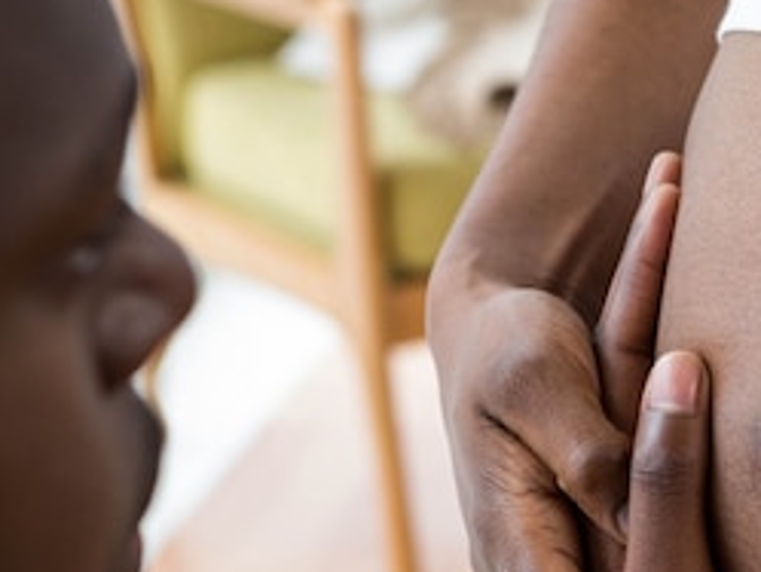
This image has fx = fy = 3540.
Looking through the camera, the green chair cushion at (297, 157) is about 4.65 m away.
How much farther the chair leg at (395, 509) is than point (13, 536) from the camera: 2.71 m.
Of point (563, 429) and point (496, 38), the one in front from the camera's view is point (563, 429).
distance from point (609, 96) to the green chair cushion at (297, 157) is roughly 1.92 m
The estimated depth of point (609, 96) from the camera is 2.82 m.
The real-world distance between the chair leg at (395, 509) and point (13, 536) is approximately 2.71 m.
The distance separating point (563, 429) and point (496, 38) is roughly 2.27 m.
